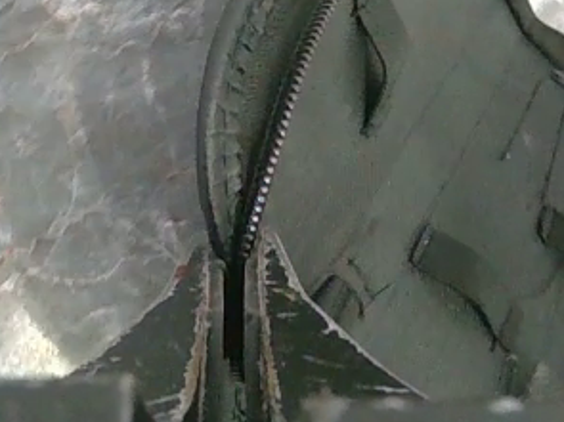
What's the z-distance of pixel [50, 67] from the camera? Approximately 187 mm
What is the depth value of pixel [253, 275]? Approximately 120 mm
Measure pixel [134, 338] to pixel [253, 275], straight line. Approximately 31 mm
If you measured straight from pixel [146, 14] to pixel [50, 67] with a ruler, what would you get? Approximately 32 mm
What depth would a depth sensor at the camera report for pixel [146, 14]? Approximately 203 mm
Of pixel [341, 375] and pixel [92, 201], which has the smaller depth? Pixel [341, 375]
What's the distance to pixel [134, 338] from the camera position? Approximately 93 mm
